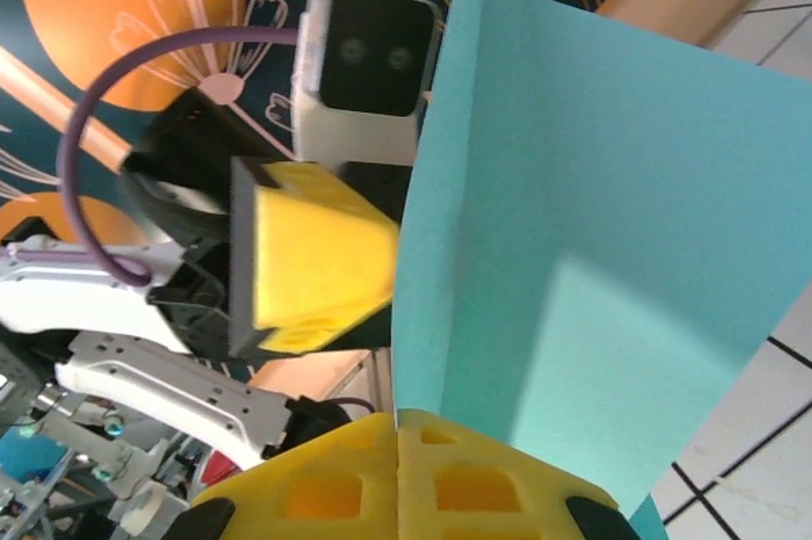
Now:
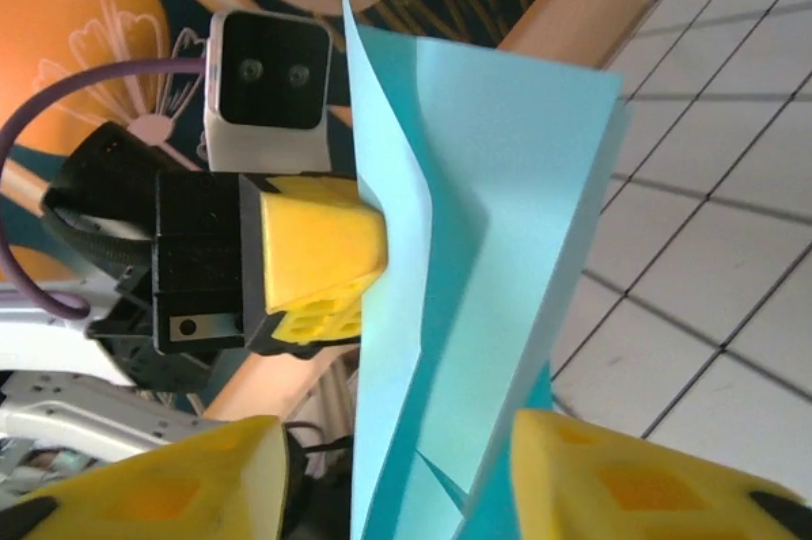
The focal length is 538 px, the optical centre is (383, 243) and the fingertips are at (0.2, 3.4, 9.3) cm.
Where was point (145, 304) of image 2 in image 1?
[208, 275]
